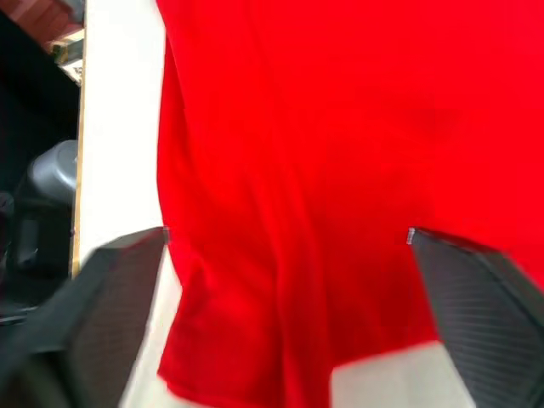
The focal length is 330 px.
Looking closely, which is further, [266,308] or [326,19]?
[326,19]

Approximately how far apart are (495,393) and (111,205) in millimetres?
192

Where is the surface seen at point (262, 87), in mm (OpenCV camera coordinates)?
(-5, -64, 186)

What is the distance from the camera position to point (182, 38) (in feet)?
0.753

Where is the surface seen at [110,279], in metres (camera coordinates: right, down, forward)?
(-0.032, 0.015, 0.065)

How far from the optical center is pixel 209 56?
8.33 inches

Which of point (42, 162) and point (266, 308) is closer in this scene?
point (266, 308)

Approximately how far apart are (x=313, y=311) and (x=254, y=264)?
0.105 ft

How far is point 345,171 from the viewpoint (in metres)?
0.147

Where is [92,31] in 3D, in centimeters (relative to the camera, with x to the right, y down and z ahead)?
(-16.3, -15.5, 29.9)

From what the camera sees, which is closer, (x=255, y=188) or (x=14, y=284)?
(x=255, y=188)

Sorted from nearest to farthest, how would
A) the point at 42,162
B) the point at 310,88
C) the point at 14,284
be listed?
the point at 310,88 < the point at 14,284 < the point at 42,162

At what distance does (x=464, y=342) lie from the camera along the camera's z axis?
0.073 meters

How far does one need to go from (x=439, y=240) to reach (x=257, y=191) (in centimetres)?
8.5

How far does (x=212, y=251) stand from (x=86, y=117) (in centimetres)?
16.9

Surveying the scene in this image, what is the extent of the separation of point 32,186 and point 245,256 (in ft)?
1.046

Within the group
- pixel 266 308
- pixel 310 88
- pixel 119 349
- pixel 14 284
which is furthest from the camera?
pixel 14 284

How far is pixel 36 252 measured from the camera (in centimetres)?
28.1

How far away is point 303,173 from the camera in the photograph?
0.499ft

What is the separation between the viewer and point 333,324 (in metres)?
0.117

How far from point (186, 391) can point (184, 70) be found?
18.1 cm

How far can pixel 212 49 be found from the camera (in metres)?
0.214

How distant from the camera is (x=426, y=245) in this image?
92 millimetres
